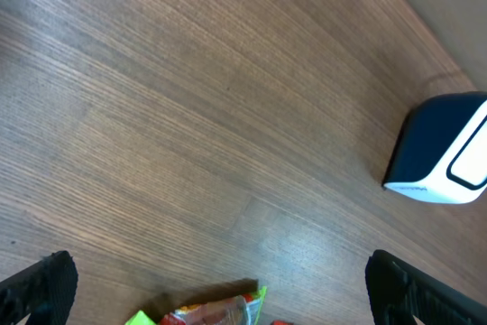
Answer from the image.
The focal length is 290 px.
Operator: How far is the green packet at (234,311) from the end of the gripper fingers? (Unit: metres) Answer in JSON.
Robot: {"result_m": 0.204}
